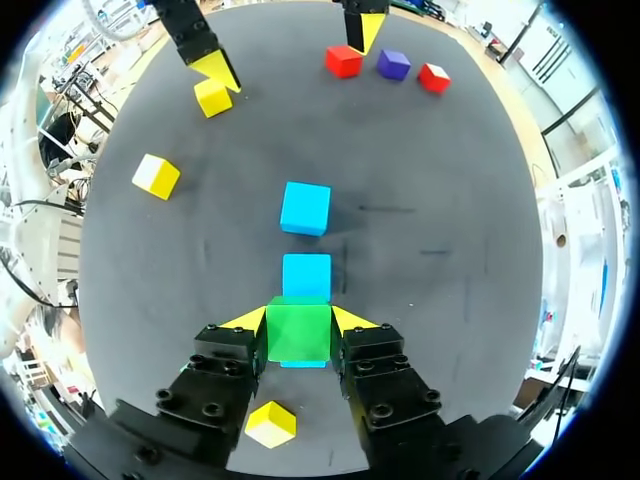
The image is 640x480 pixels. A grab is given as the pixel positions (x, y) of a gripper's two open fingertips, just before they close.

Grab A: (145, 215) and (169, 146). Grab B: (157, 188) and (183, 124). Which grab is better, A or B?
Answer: A

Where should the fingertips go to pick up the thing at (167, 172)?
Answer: [[150, 204], [173, 158]]

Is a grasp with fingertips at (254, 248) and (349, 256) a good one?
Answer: No

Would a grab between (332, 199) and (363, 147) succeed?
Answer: No

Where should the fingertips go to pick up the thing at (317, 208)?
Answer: [[271, 209], [339, 219]]

